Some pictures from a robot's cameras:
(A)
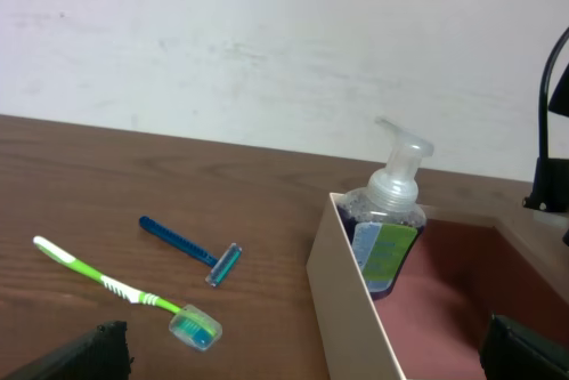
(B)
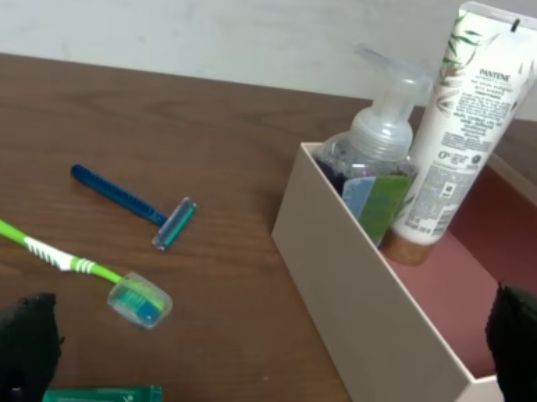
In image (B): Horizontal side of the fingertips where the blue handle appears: left
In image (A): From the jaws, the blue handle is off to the left as seen in the photo.
